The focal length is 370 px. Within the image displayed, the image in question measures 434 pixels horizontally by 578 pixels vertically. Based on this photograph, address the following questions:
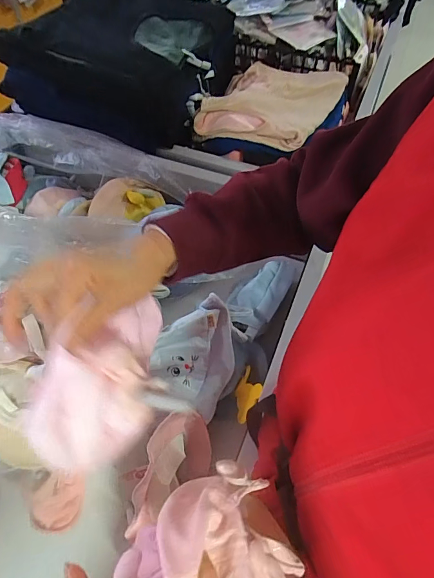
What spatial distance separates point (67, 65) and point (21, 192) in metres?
0.271

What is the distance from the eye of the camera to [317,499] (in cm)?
25.4

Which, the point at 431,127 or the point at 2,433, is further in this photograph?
the point at 2,433

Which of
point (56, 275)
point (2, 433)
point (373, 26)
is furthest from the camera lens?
point (373, 26)

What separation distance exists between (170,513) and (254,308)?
390mm

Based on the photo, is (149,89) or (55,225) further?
(149,89)

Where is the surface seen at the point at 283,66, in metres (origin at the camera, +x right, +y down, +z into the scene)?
(0.176, -0.587, 0.964)

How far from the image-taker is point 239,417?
55.8 centimetres

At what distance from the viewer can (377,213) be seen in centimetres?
23.9

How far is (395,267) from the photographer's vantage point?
223mm

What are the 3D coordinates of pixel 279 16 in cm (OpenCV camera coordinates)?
(16.9, -73.6, 98.6)

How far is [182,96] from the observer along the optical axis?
80.7 cm

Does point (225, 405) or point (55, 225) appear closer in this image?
point (55, 225)

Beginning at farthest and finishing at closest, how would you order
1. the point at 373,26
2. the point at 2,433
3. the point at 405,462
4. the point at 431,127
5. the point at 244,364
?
the point at 373,26 → the point at 244,364 → the point at 2,433 → the point at 431,127 → the point at 405,462

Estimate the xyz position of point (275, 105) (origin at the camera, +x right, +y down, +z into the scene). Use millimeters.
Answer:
(129, -404, 807)

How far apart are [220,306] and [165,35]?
66.4cm

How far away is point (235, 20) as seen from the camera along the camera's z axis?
3.152 feet

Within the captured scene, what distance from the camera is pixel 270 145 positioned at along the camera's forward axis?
2.503ft

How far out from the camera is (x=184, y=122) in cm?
84.3

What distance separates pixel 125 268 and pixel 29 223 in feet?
0.818

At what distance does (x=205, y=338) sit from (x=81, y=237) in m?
0.230

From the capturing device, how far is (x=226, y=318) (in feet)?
1.824

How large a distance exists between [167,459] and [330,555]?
0.282 metres
